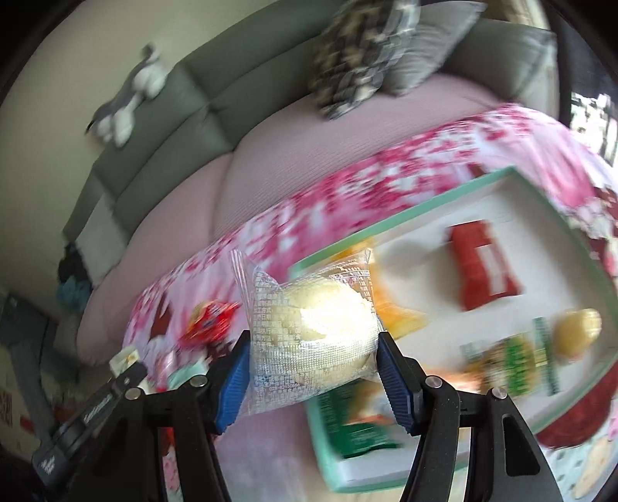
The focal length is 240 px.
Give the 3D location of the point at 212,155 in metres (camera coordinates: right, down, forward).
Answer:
(-0.410, -0.476, 0.819)

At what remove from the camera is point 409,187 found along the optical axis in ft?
0.892

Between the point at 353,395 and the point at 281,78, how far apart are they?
90.9 centimetres

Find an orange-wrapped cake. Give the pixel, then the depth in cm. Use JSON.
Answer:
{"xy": [398, 313], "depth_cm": 17.4}

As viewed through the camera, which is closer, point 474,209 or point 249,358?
point 249,358

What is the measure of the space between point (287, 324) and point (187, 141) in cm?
99.9

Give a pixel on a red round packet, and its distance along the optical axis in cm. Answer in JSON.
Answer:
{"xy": [209, 321], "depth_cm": 26.1}

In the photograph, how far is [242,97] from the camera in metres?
0.674

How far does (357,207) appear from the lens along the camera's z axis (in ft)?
0.974

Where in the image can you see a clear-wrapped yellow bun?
[313, 332]

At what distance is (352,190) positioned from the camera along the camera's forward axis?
319 millimetres

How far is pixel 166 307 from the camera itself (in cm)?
39.7

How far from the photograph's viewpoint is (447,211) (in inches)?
8.80

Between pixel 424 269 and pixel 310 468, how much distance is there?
0.734 feet

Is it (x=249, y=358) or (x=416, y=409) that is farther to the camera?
(x=249, y=358)

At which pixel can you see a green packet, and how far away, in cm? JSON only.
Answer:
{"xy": [355, 429], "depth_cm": 15.2}

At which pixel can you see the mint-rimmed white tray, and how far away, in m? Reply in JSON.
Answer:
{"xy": [386, 228], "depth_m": 0.235}

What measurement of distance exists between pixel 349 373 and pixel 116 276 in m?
1.078

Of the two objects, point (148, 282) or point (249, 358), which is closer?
point (249, 358)

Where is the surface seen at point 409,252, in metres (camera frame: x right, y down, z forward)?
(0.098, -0.021, 0.231)

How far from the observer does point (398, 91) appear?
366 millimetres

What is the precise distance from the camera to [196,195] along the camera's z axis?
0.662 m
